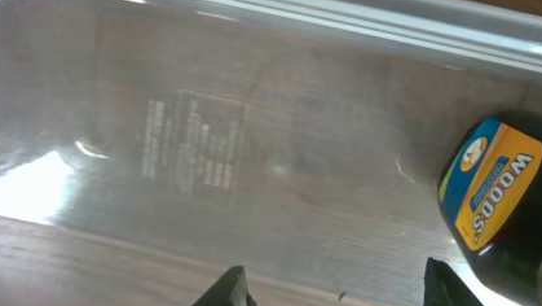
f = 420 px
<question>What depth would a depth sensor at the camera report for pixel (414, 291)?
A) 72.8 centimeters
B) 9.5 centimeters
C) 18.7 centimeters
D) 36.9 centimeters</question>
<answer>C</answer>
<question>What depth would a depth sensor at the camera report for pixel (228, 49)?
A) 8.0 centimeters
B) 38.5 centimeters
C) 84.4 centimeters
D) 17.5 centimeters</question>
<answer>D</answer>
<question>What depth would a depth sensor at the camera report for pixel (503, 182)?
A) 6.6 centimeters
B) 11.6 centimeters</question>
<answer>B</answer>
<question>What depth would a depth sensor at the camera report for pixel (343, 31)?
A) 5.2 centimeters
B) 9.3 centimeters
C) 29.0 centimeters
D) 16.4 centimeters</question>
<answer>D</answer>
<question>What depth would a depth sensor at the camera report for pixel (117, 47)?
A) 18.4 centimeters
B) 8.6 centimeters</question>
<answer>A</answer>
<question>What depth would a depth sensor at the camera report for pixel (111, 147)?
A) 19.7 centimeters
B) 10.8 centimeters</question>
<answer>A</answer>
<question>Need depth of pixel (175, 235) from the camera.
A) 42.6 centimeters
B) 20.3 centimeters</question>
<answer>B</answer>
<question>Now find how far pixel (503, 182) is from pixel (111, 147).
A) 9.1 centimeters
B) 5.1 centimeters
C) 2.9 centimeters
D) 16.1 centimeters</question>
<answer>D</answer>
